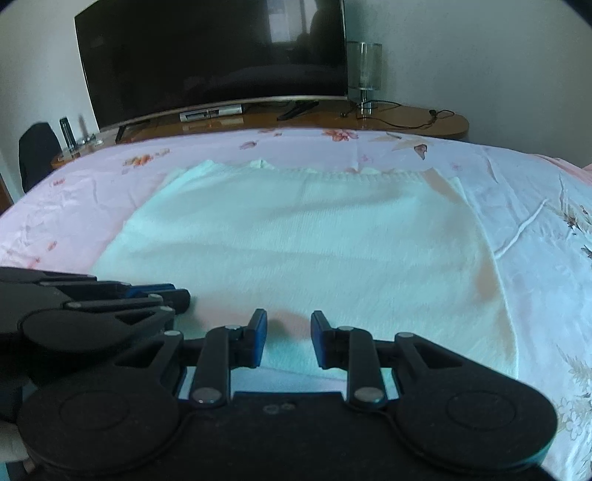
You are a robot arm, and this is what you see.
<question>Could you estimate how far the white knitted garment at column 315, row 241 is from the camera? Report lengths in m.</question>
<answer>0.250 m from the camera.</answer>
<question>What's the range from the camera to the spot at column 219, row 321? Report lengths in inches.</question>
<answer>Estimated at 7.6 in.</answer>
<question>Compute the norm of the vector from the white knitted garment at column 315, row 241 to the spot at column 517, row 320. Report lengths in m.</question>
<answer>Around 0.198 m.</answer>
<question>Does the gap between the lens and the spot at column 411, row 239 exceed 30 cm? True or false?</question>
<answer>false</answer>
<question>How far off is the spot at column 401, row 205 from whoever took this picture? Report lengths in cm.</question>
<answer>The depth is 27.2 cm.</answer>
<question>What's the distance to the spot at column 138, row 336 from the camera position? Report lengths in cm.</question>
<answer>The spot at column 138, row 336 sits about 10.2 cm away.</answer>
